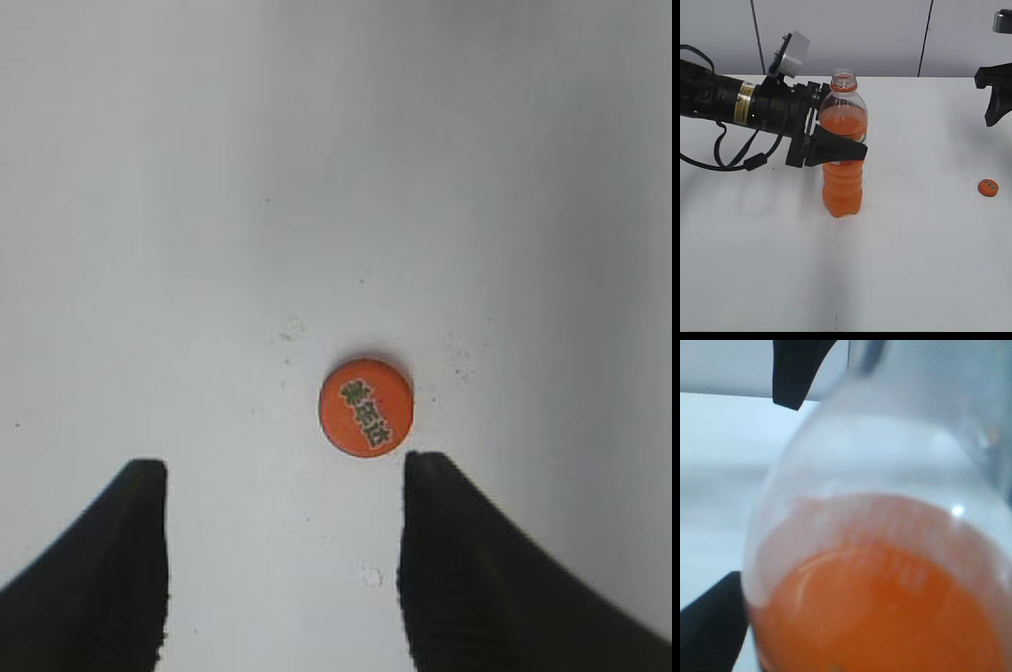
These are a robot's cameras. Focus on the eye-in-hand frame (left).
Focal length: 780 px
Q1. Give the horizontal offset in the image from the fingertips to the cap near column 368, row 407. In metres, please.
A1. Right: 0.026 metres

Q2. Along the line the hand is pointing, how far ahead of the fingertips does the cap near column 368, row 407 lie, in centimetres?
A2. Roughly 10.8 centimetres

